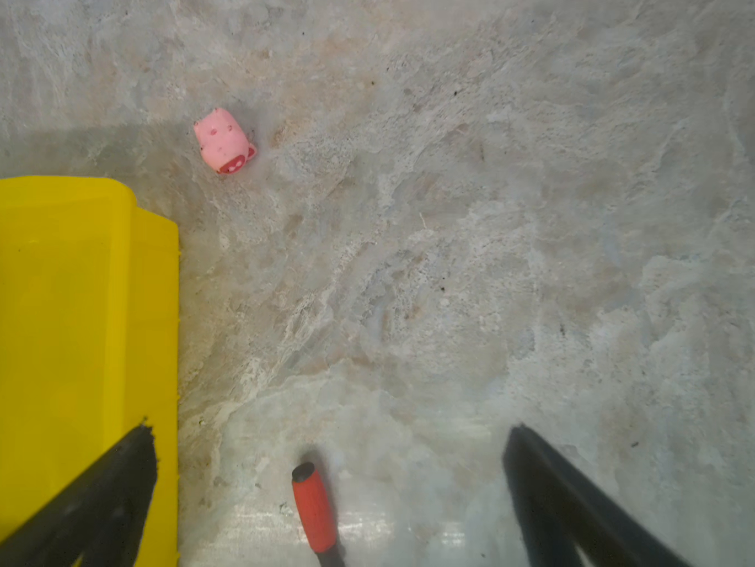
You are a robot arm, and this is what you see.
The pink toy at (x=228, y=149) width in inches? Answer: 1.2 in
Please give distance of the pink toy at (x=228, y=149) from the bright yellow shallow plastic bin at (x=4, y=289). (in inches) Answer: 7.5 in
